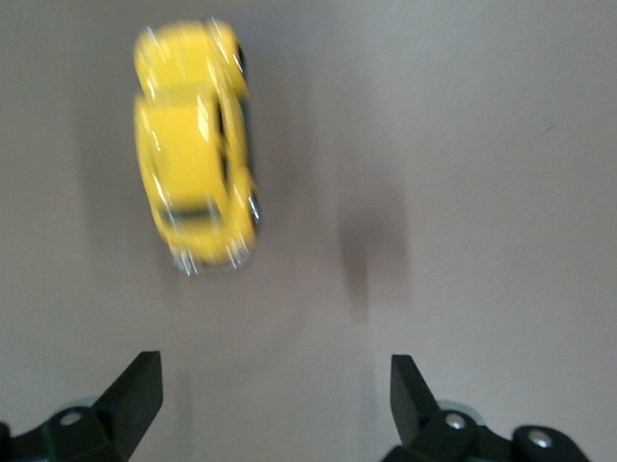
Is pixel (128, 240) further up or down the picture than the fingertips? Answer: up
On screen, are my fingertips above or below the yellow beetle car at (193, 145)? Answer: below
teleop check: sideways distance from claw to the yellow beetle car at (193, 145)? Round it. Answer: 0.03 m left
